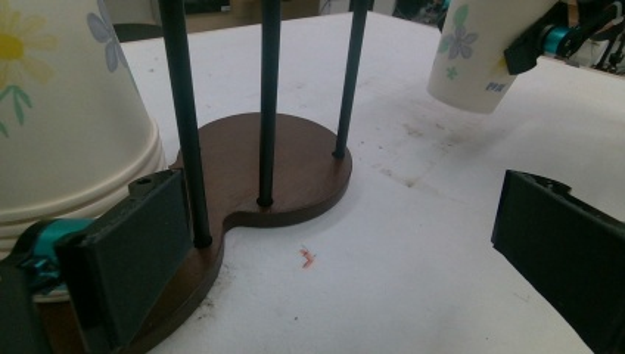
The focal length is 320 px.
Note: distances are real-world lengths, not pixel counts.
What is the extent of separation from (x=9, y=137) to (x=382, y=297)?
140 mm

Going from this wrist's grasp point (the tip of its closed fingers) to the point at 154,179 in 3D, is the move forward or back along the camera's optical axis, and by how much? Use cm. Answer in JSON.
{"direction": "back", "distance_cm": 3.2}

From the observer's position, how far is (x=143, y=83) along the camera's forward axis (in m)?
0.289

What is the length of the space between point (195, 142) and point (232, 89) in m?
0.202

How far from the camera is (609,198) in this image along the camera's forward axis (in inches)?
8.68

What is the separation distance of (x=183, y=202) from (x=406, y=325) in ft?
0.336

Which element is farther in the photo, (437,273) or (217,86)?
(217,86)

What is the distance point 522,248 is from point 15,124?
13.5 centimetres

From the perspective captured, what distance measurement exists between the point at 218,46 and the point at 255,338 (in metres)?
0.363

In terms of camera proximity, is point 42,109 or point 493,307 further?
point 493,307

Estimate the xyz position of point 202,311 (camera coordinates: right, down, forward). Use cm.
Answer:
(-4.4, 5.4, 12.8)

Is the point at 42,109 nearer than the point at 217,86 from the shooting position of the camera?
Yes

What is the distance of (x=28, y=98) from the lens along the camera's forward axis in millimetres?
81

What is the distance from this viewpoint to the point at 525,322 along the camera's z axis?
139 mm

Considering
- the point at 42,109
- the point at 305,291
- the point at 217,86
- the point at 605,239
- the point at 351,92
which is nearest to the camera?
the point at 605,239

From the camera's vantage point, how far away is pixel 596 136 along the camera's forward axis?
0.984ft

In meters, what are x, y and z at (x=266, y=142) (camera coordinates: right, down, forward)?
(-0.020, -0.015, 0.140)

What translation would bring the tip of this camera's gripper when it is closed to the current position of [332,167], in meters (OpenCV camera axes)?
(0.003, -0.013, 0.085)

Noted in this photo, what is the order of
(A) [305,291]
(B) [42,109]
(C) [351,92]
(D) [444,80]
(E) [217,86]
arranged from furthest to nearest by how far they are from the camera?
(E) [217,86] > (D) [444,80] > (C) [351,92] > (A) [305,291] > (B) [42,109]

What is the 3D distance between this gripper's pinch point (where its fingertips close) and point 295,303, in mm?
54

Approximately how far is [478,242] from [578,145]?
0.629ft

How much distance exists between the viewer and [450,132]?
0.274m

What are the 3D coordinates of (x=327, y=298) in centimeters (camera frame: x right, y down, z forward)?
(0.7, 5.3, 13.9)

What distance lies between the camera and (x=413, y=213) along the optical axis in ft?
0.616

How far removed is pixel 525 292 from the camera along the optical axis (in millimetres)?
151

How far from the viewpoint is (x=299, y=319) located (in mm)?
130

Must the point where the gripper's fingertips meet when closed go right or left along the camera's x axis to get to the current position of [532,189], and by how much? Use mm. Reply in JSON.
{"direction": "right", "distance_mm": 46}
